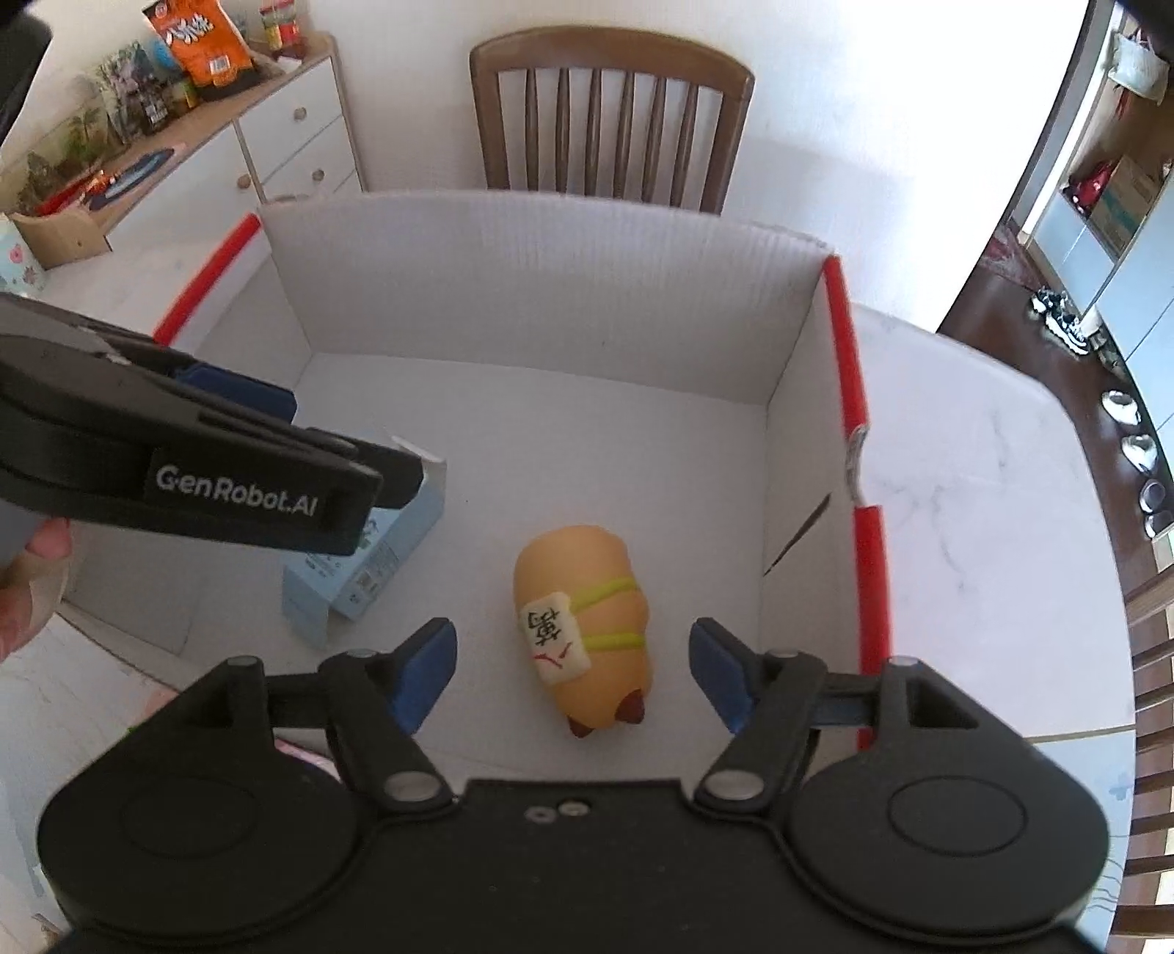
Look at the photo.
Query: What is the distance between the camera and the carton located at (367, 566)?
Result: The camera is separated from the carton located at (367, 566) by 216 mm.
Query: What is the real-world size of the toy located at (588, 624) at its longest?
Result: The longest measurement of the toy located at (588, 624) is around 76 mm.
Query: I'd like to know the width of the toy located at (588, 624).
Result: The breadth of the toy located at (588, 624) is about 46 mm.
